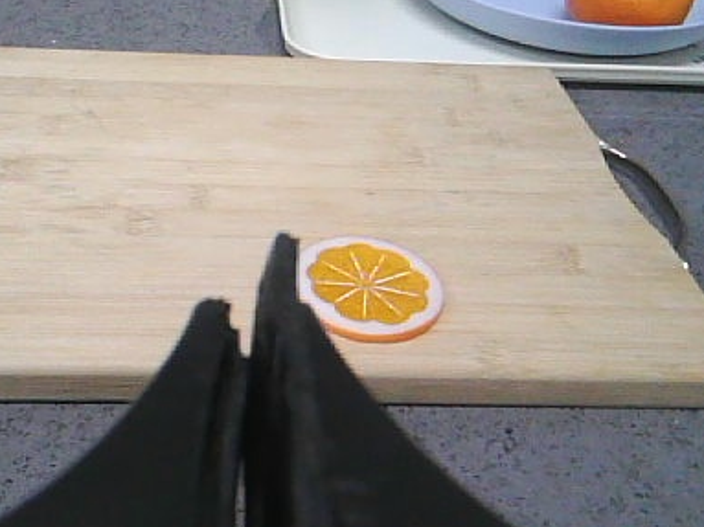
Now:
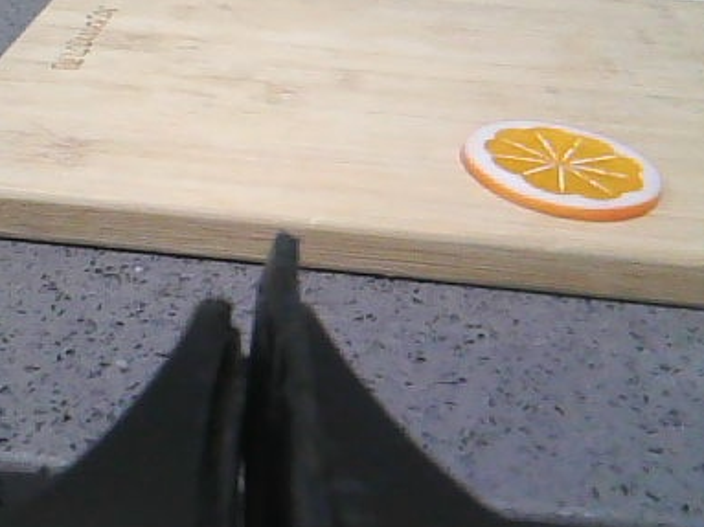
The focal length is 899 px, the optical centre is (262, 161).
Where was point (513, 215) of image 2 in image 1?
hidden
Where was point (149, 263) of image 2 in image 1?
[32, 413]
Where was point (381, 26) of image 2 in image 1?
[229, 126]
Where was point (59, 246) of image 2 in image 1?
out of view
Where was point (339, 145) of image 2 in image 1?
[188, 279]
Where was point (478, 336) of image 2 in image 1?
hidden
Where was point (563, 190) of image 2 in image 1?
[365, 316]
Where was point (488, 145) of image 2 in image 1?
[310, 271]
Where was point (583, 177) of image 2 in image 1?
[382, 299]
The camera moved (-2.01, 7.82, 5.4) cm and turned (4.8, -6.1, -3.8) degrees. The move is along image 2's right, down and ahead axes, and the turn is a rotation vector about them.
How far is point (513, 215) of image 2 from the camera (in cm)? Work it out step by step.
Match in image 1: hidden, so can't triangulate
Depth ≈ 25.6 cm
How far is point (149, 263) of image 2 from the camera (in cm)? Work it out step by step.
Match in image 1: (32, 413)
Lens distortion: small
Corrected for the turn = (32, 413) rotated by (-4.8, 6.1, 3.8) degrees = (108, 477)
Parallax in y = 477 - 263 = 214 px
Pixels from centre = 477 - 161 = 316 px
Depth = (focal length × move down - pixels from centre × move ahead) / parallax = (899 × 7.82 - 316 × 5.4) / 214 = (7030.18 - 1706.4) / 214 = 5323.78 / 214 = 24.9 cm
